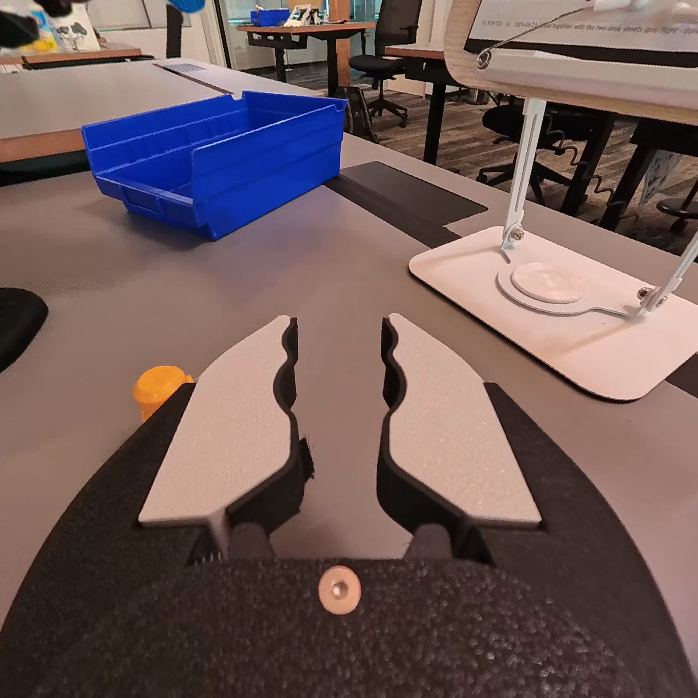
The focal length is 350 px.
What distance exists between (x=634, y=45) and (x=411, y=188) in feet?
1.10

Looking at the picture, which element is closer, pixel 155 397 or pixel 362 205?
pixel 155 397

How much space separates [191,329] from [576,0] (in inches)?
14.05

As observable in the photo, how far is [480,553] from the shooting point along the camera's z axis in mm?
62

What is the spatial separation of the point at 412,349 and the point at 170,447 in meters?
0.07

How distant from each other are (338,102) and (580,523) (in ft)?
1.93

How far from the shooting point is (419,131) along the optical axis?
3.51 meters

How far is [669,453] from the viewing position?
217 millimetres

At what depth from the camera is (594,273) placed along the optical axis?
1.138 feet

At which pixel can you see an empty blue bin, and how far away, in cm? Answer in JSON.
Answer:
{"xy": [215, 163], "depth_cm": 36.0}

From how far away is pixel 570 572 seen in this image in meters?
0.06

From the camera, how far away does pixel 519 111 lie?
1.90 meters

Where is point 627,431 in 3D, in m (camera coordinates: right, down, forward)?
(0.174, 0.051, 0.227)

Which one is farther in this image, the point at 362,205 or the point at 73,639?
the point at 362,205

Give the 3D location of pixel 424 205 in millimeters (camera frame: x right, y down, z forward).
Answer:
(102, -198, 481)

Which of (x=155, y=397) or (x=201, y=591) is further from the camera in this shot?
(x=155, y=397)

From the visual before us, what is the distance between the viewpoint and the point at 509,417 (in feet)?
0.28

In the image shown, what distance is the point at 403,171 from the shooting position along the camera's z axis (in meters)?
0.58
